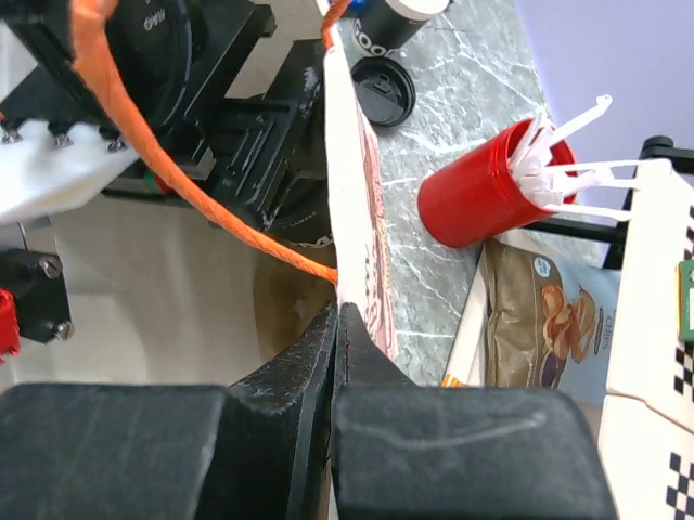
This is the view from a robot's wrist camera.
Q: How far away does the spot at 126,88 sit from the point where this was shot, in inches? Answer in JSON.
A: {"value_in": 5.3}
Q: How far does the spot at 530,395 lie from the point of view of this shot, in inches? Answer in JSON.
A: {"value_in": 1.3}
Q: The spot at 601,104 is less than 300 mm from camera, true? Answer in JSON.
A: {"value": false}
